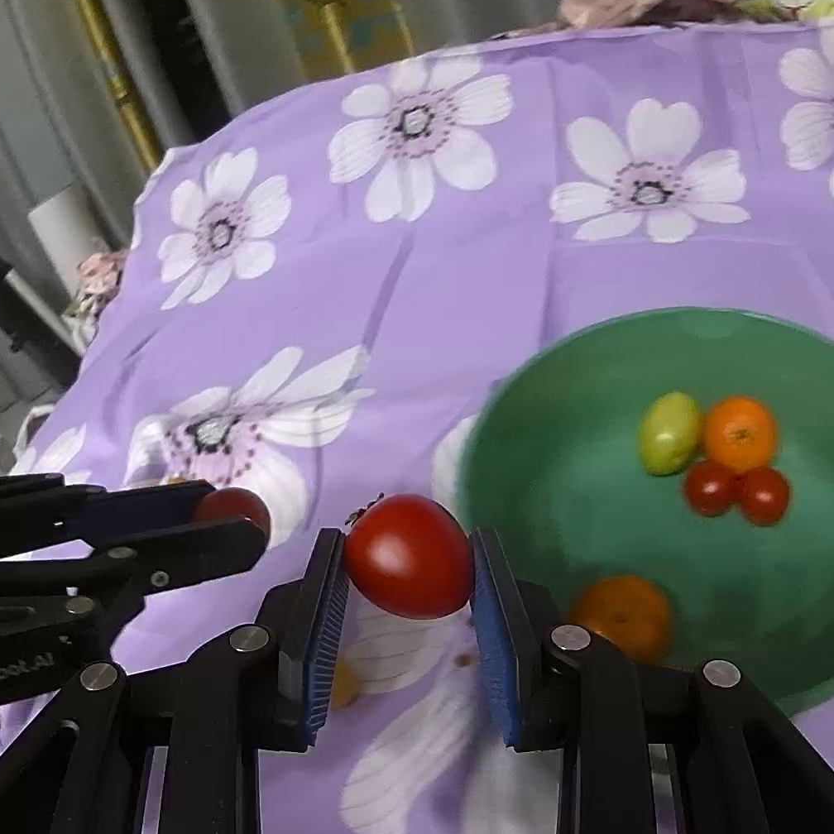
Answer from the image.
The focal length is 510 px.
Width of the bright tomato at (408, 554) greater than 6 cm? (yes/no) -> no
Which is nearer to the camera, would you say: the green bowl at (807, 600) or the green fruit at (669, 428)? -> the green bowl
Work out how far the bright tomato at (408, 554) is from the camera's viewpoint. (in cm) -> 10.4 cm
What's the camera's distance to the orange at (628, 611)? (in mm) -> 167 mm
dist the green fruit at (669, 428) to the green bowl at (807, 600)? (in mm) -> 116 mm
